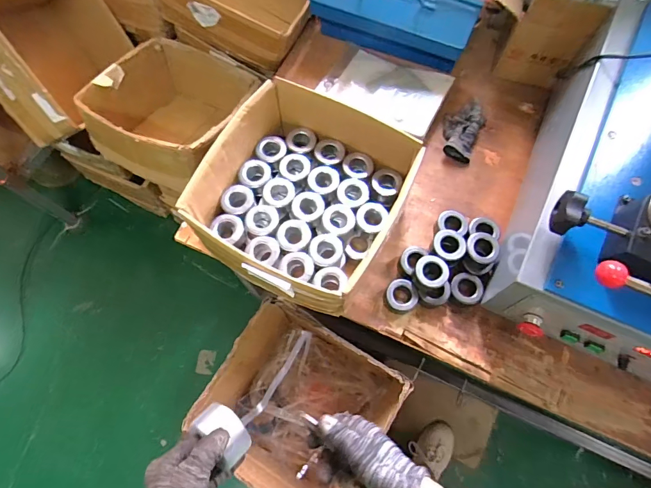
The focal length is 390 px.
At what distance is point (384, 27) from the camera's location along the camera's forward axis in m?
0.846

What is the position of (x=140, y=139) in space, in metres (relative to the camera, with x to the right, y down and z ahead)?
(-0.396, -0.223, 0.842)

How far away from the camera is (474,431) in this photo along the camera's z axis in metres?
1.202

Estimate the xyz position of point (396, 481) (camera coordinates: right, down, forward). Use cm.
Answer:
(6.7, 22.3, 36.4)

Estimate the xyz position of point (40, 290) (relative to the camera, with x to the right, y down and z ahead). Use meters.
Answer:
(-1.030, 0.168, 1.416)

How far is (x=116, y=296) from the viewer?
1.387 m

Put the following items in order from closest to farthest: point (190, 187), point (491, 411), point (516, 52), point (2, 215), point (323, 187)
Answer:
point (190, 187)
point (323, 187)
point (516, 52)
point (491, 411)
point (2, 215)

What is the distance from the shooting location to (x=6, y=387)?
1.302 m

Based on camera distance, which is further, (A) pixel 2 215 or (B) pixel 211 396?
(A) pixel 2 215

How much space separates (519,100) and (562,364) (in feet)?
1.919

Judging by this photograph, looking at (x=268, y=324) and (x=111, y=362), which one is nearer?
(x=268, y=324)

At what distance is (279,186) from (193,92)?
50.7 cm

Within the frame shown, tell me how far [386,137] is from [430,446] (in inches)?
36.56

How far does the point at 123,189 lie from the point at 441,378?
1.161 metres

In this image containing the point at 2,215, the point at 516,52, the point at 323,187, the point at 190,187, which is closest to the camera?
the point at 190,187

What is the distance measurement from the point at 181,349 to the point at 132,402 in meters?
0.216

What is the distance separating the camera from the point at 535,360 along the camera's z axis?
698 mm

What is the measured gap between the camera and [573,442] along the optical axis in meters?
1.206

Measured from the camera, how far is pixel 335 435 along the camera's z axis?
1.314 feet

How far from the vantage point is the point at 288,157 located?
770 mm

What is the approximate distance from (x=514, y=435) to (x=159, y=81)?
1.480 metres

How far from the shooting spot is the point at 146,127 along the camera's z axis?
1.092 m

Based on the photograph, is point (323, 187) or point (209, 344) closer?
point (323, 187)
